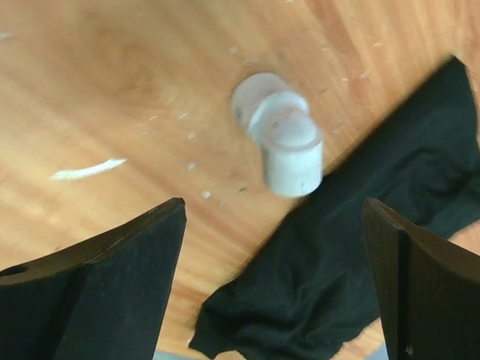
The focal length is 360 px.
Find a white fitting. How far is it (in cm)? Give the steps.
Location: (268, 107)
Edges: (254, 74), (310, 192)
Apparent size = sqrt((310 - 254)^2 + (192 - 74)^2) = 131 px
True size: about 7.4 cm
Depth = focal length * true size / apparent size = 360 * 7.4 / 131 = 20.3 cm
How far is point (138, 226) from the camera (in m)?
0.108
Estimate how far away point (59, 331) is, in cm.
6.8
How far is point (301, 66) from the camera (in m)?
0.215
